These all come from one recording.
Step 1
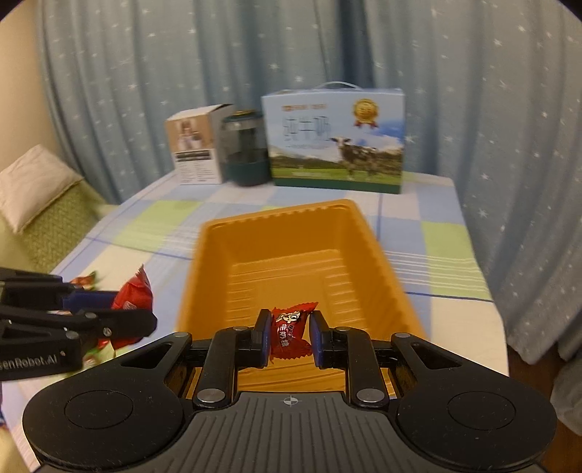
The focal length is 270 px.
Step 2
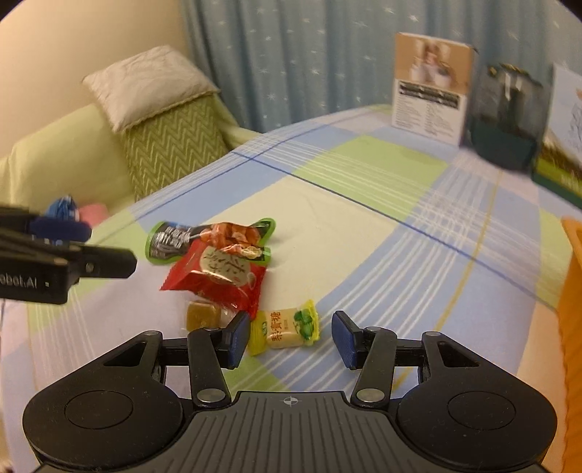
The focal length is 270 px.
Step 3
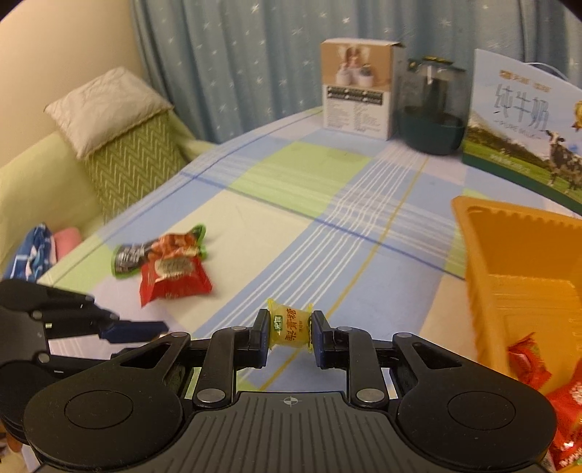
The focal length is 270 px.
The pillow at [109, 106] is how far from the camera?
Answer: Looks like 749 mm.
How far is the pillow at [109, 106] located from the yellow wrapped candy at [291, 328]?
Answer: Just about 1086 mm.
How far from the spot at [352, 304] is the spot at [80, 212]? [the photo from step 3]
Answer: About 1153 mm.
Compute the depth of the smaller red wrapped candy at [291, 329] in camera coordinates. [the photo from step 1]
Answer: That's 133 mm.
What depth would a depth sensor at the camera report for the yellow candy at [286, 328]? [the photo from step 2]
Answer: Roughly 159 mm from the viewpoint.
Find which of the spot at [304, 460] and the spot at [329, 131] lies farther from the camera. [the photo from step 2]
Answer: The spot at [329, 131] is further away.
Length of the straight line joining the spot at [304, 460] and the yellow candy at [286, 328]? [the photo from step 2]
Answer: The distance is about 120 mm.
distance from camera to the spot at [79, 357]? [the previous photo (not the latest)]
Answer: Its depth is about 155 mm.
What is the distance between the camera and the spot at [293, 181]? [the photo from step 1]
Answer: Its depth is about 574 mm.
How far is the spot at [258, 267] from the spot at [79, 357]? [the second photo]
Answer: About 164 mm apart.
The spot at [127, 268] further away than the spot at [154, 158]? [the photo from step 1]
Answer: No
